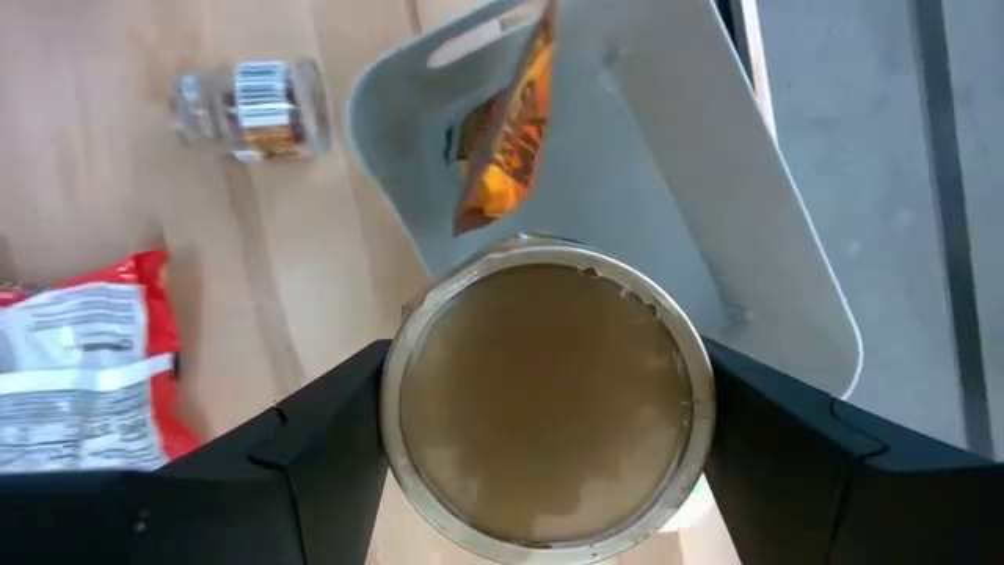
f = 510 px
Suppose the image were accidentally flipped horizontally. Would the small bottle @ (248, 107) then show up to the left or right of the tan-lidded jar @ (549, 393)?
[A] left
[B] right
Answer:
B
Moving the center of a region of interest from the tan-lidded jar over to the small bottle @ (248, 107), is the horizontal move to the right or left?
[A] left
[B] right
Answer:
A
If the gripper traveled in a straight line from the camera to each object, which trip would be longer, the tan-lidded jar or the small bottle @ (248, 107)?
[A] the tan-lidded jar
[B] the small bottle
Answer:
B
